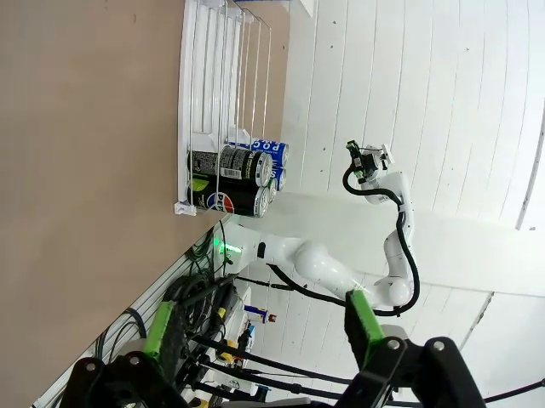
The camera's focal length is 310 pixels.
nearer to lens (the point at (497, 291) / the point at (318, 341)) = The point at (497, 291).
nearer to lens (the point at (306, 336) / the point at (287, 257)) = The point at (287, 257).
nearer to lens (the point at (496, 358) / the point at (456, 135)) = The point at (456, 135).
